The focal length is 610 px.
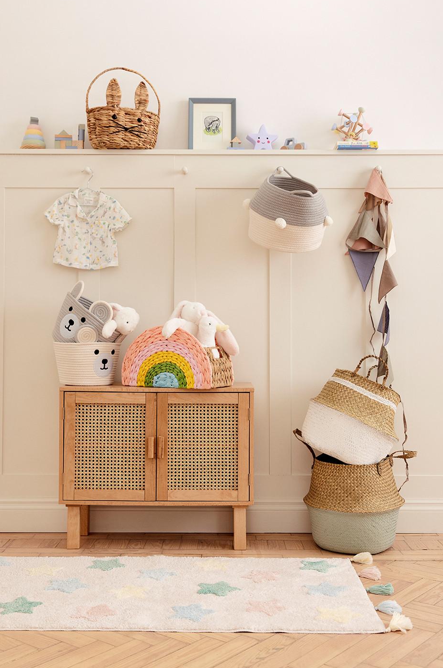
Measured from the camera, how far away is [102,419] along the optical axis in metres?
2.51

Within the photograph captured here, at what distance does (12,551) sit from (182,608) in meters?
0.94

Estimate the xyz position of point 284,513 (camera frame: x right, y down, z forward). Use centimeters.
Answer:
(29, 82, 280)

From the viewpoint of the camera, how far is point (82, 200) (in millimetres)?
2787

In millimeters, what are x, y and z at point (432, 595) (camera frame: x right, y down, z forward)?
(706, 876, 2075)

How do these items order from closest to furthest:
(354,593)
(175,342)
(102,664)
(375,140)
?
1. (102,664)
2. (354,593)
3. (175,342)
4. (375,140)

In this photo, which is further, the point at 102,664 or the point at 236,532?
the point at 236,532

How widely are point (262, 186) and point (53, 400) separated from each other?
135cm

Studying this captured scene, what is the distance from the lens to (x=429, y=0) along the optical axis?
9.73 feet

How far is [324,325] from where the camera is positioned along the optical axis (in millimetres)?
2830

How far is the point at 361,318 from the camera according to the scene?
2.83 m

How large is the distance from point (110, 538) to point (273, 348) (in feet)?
3.63

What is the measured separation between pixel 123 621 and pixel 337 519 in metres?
0.99

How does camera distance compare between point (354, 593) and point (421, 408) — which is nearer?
point (354, 593)

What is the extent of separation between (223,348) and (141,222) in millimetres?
726

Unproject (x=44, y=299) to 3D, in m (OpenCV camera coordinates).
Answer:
(-0.81, -0.16, 2.82)

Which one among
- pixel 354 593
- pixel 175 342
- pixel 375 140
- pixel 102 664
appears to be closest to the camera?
pixel 102 664

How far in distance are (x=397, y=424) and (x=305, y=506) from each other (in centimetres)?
56

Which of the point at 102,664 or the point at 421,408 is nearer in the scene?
the point at 102,664

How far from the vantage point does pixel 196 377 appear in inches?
97.2

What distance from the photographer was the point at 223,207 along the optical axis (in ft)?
9.24

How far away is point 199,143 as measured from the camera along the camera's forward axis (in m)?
2.90

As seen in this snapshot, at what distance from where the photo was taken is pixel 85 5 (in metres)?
2.95
